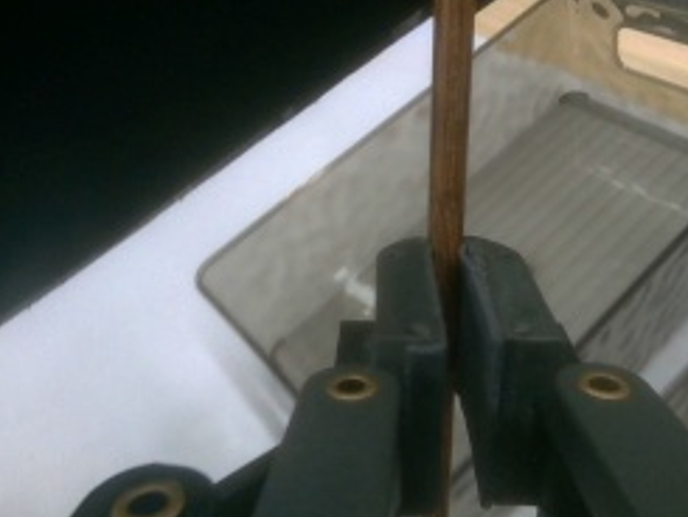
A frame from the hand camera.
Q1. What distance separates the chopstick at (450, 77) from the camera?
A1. ~82mm

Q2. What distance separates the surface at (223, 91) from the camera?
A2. ~1238mm

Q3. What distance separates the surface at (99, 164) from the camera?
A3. ~1184mm

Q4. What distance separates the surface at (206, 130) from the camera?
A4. ~1270mm

